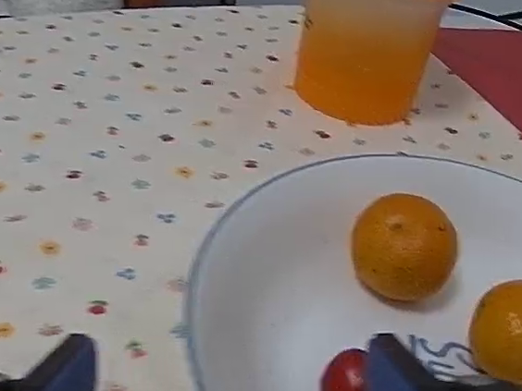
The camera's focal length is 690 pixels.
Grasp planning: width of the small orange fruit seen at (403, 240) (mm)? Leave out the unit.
41
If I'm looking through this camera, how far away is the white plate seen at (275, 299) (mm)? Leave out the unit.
246
